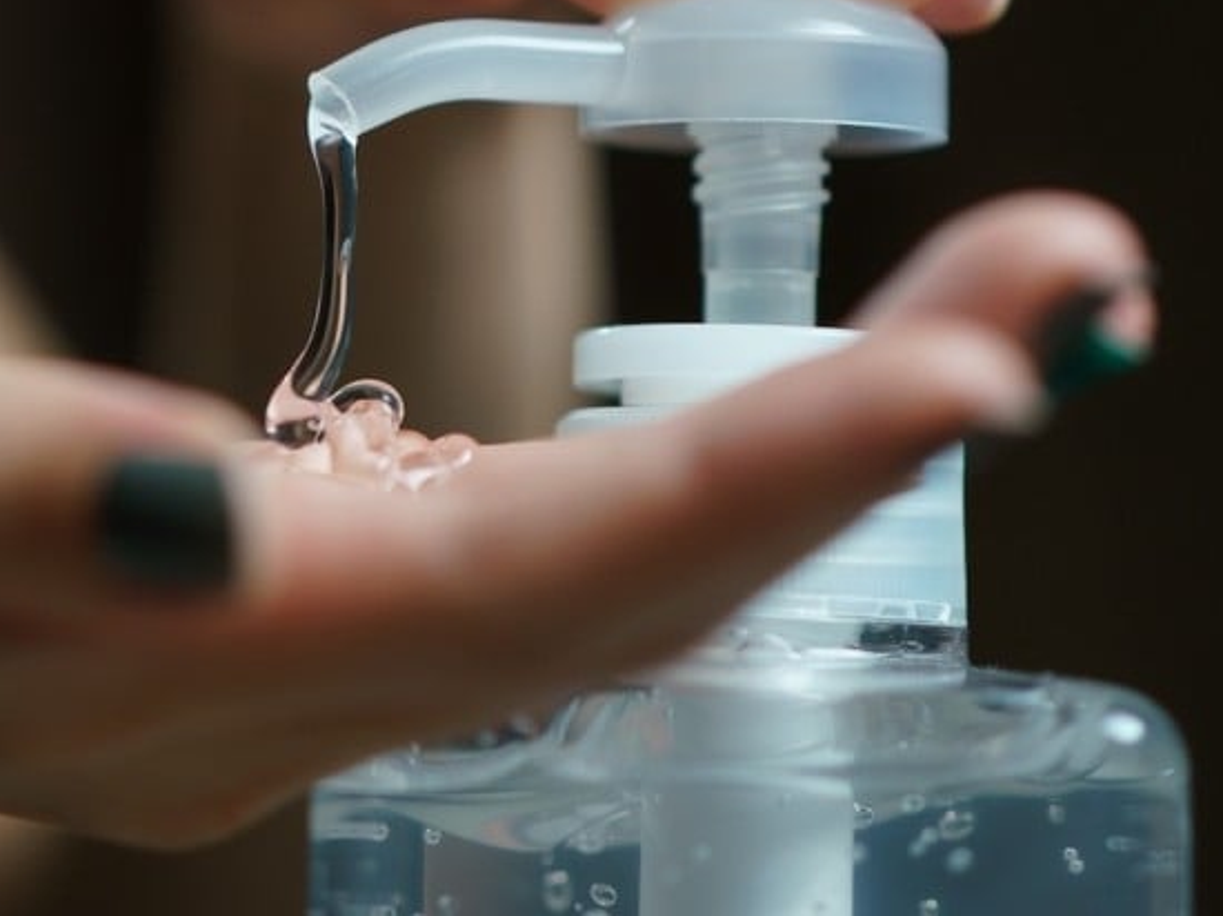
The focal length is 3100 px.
Q1. What depth would a depth sensor at the camera report for the pump nozzle? Report lengths in centimeters. Reply in plain English.
A1. I'd estimate 26.7 centimeters.

Q2. Please compute the straight-line distance between the pump nozzle at [692, 101] and the white bottle cap at [857, 556]. Report lengths in centimeters. Reply in plain English.
A2. Roughly 4.2 centimeters in a straight line.

Q3. Work out how long the white bottle cap is. Report lengths in centimeters. Reply in plain English.
A3. 4.0 centimeters end to end.

Q4. Estimate how far from the lens the white bottle cap is. Report lengths in centimeters. Reply in plain English.
A4. Approximately 26.4 centimeters.

